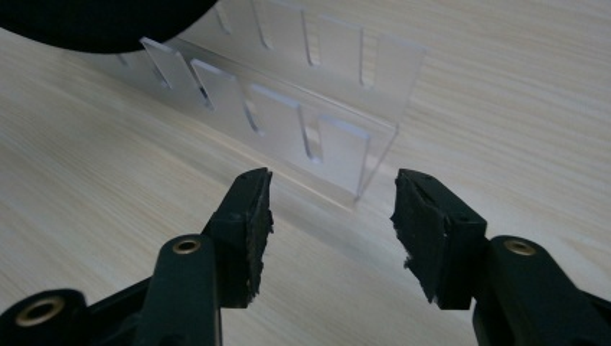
### How far apart, point to point, are the point at x=556, y=154 and the point at x=213, y=130 (inches)?
9.4

### Find the rack and give the pixel.
x=317, y=92

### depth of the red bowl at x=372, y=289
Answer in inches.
No red bowl in this image

